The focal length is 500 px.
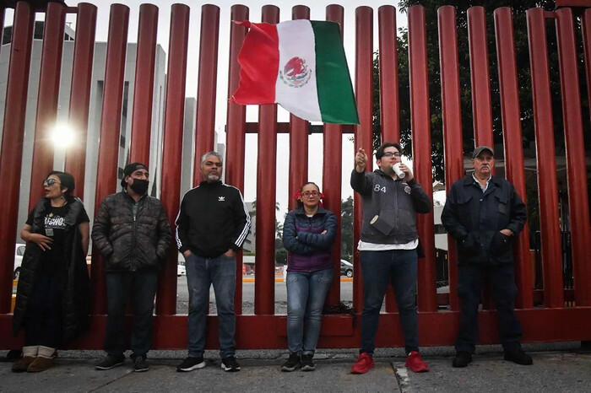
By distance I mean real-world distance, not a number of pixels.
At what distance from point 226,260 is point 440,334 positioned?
210cm

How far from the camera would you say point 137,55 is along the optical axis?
5.14 m

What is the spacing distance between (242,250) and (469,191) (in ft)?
6.96

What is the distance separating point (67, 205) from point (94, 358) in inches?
58.6

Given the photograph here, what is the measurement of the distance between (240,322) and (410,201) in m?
1.92

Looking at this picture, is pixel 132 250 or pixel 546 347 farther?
pixel 546 347

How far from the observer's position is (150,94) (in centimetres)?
510

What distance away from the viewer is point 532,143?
9367mm

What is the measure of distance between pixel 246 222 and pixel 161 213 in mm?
787

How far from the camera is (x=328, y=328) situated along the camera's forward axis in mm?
4617

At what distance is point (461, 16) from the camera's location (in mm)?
10891

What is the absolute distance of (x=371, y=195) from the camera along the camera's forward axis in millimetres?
4215

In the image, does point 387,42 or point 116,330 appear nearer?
point 116,330

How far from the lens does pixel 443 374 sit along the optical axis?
3863mm

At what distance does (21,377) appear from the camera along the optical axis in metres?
3.96

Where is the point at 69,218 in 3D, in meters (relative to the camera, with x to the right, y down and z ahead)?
(-2.01, 0.19, 4.46)

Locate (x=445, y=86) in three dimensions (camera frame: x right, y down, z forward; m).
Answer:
(1.52, -1.12, 5.08)

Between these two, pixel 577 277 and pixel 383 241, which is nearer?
pixel 383 241

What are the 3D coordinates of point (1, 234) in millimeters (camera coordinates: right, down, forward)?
(-2809, 359, 4785)

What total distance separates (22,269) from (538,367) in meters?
4.45

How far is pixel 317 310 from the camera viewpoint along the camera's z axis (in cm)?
430
